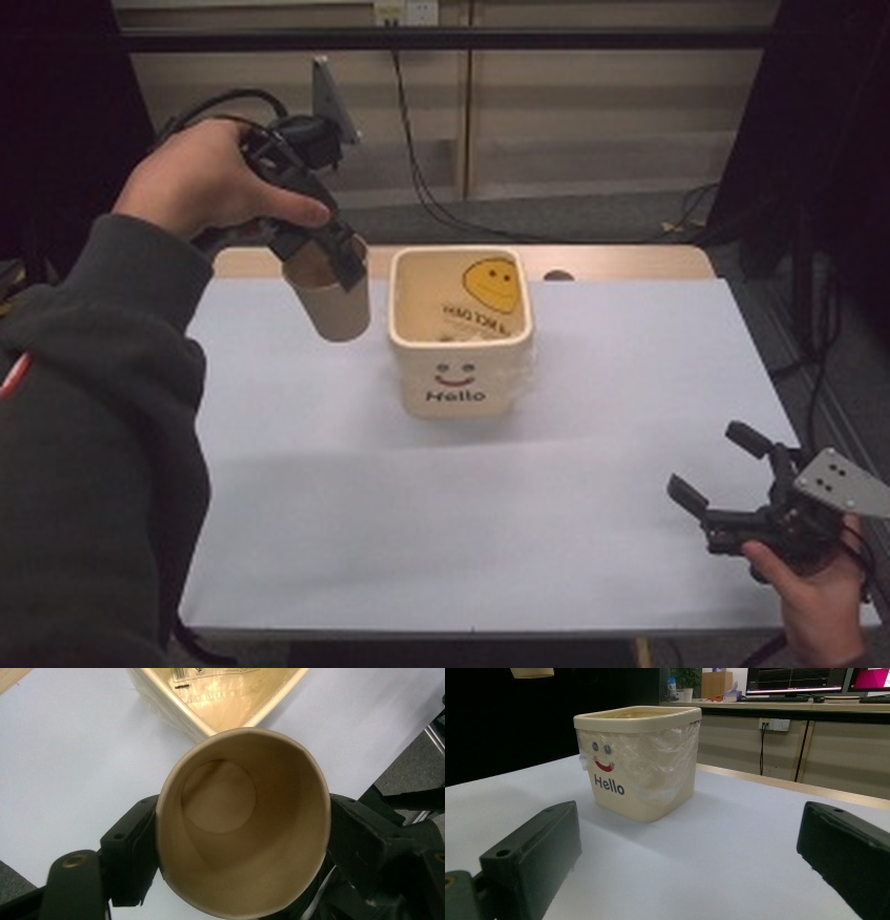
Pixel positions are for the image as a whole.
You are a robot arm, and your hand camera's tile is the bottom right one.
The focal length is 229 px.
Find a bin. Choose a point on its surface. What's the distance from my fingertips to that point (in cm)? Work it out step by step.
Where the fingertips would meet: at (684, 806), depth ≈ 11.2 cm
Bin: at (639, 773), depth ≈ 30.0 cm
Forward = object depth - fingertip depth = 30.0 - 11.2 = 18.8 cm
Right of the fingertips ≈ -4.5 cm
Down from the fingertips ≈ -3.3 cm
Straight-line distance = sqrt(forward^2 + right^2 + down^2) = sqrt(18.8^2 + (-4.5)^2 + (-3.3)^2) = 19.6 cm
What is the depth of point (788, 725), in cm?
133.4
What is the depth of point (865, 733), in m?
1.171
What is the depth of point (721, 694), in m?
2.122
